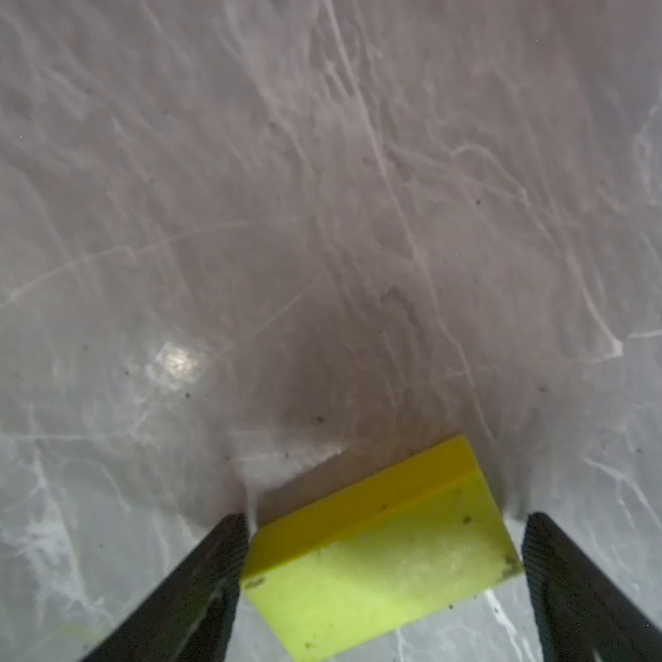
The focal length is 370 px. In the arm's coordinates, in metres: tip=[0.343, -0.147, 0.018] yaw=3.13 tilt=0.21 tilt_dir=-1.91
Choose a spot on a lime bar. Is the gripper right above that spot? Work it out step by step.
Lime bar: pixel (401, 545)
Spot straight below the gripper: (383, 540)
Error right in the image ≈ 0.003 m
Error up in the image ≈ 0.008 m
Image right, in the arm's axes = (cos(yaw), sin(yaw)) = (cos(3.13), sin(3.13)) = (-1.000, 0.012)
Image up, in the arm's axes = (-sin(yaw), cos(yaw)) = (-0.012, -1.000)
Move = error right × image right + error up × image up = 0.003 × (-1.000, 0.012) + 0.008 × (-0.012, -1.000) = (-0.003, -0.008) m
New position = tip + move = (0.343, -0.147) + (-0.003, -0.008) = (0.340, -0.155) m
Length of the move = √((-0.003)² + (-0.008)²) = 0.009 m
Lined up (within 0.02 m)? 0.009 < 0.02, so yes
